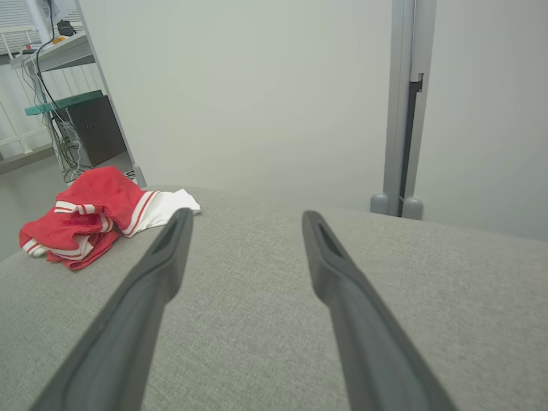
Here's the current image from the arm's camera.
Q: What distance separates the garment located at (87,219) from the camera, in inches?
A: 14.1
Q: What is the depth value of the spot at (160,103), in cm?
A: 92.8
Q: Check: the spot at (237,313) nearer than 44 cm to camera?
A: yes
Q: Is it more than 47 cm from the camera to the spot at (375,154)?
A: yes
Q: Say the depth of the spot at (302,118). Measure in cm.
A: 69.6
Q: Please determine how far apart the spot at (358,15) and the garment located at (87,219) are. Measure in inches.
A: 23.3
